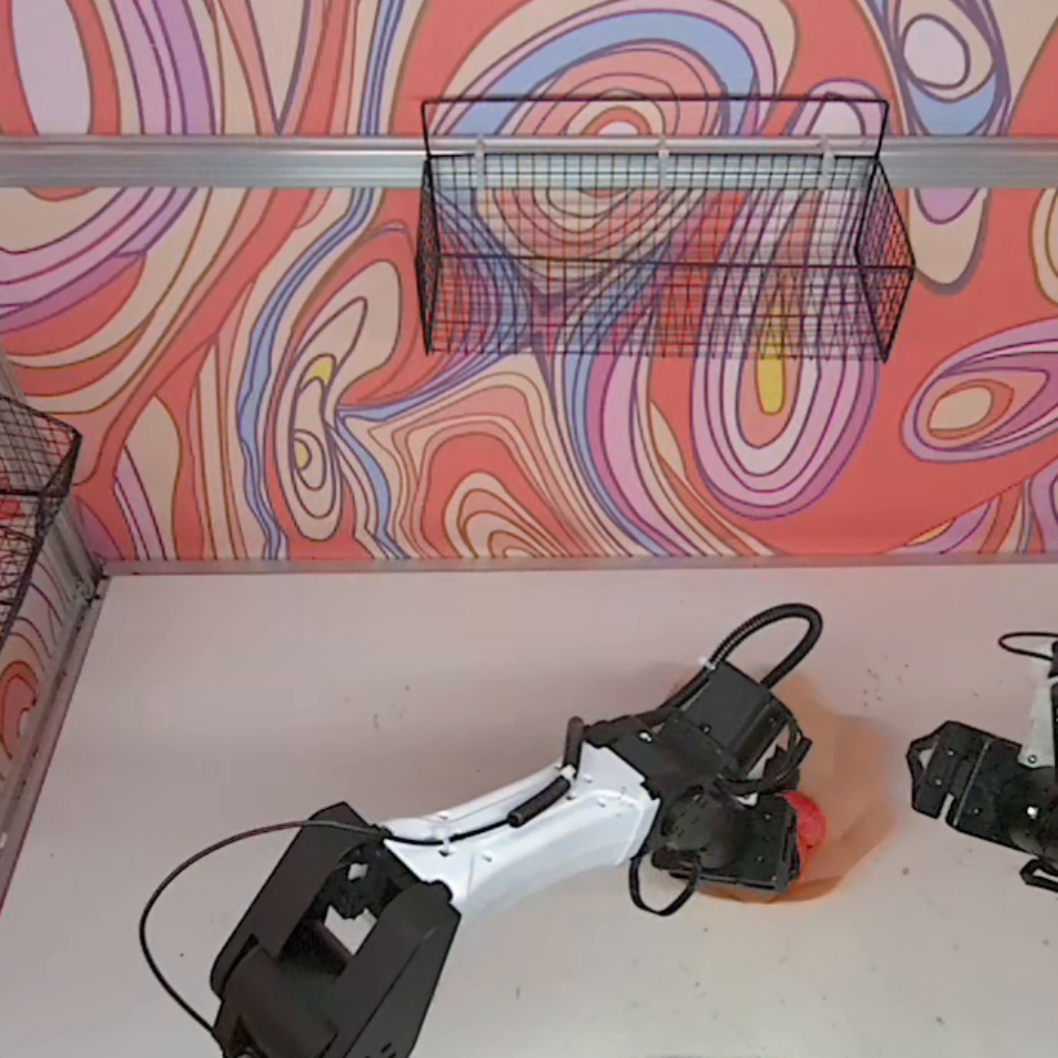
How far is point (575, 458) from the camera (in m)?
1.183
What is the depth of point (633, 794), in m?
0.652
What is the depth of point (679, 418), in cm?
114.6
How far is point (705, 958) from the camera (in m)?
0.948
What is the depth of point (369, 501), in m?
1.212
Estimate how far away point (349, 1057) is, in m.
0.519
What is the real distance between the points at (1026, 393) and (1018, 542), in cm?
21.0
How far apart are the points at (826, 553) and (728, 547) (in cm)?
11.1
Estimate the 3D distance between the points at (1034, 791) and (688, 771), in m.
0.222
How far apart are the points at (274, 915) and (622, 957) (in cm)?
45.1
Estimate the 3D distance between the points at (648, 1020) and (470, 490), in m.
0.586
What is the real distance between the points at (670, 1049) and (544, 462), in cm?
60.7
